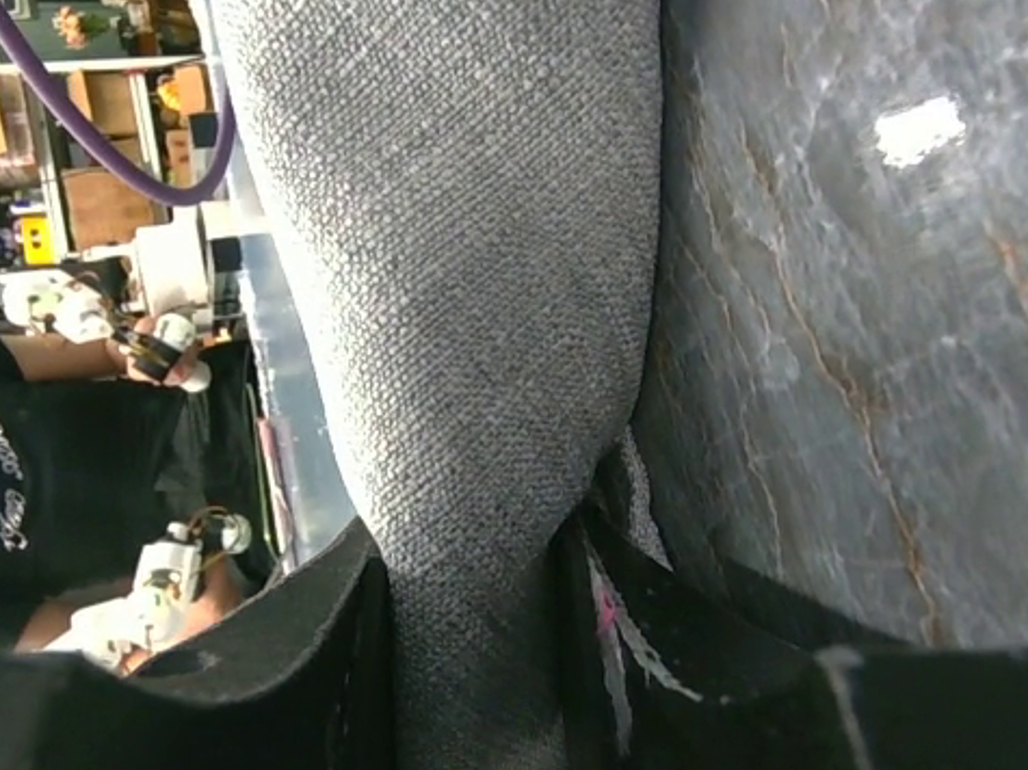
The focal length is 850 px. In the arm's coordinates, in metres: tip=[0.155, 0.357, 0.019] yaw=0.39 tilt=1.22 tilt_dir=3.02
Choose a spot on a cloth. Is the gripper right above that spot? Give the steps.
Cloth: pixel (440, 29)
Spot straight below the gripper: (558, 484)
Error right in the picture ≈ 0.025 m, ignoring height (the point only appears left of the landing spot because of the viewpoint)
Error up in the picture ≈ 0.076 m
Picture right, in the arm's axes = (cos(yaw), sin(yaw)) = (cos(0.39), sin(0.39)) = (0.925, 0.380)
Picture up, in the arm's axes = (-sin(yaw), cos(yaw)) = (-0.380, 0.925)
Move = error right × picture right + error up × picture up = 0.025 × (0.925, 0.380) + 0.076 × (-0.380, 0.925) = (-0.006, 0.080) m
Goal = tip + move = (0.155, 0.357) + (-0.006, 0.080) = (0.149, 0.437) m
Distance to move = √((-0.006)² + 0.080²) = 0.080 m
Lined up (within 0.02 m)? 0.080 ≥ 0.02, so no
